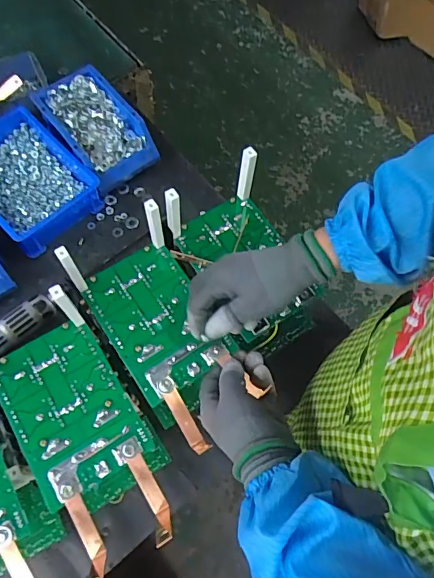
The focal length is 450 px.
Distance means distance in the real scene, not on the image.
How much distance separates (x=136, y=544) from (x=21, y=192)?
51.8 centimetres

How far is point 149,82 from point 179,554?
42.89 inches

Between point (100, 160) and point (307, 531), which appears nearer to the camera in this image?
point (307, 531)

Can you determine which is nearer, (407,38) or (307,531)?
(307,531)

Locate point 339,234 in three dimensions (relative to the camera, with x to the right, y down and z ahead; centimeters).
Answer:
(11.0, -4.9, 40.3)

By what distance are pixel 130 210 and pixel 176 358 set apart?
31.0cm

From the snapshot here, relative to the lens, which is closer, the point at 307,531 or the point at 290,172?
the point at 307,531

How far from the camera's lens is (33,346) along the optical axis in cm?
48.3

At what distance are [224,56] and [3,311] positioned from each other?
152.2 cm

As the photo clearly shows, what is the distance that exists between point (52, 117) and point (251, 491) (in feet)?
1.934

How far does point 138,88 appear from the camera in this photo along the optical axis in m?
0.823

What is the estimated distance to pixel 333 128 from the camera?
1673mm

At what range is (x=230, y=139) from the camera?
64.14 inches

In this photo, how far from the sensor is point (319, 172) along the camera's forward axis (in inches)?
62.94

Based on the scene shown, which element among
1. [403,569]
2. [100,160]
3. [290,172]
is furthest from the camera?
[290,172]

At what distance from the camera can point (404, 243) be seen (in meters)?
0.394

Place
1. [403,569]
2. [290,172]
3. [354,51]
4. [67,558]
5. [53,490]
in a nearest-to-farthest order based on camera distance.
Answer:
[403,569], [53,490], [67,558], [290,172], [354,51]

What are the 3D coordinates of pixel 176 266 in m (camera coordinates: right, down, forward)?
(-0.047, -0.027, 0.524)

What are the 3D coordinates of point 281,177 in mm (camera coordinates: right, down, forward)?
(228, -395, 1588)

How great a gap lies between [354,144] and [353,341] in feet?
4.444

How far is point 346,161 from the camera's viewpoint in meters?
1.614

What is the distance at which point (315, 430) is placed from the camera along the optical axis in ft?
1.493

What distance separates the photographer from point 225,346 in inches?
19.31
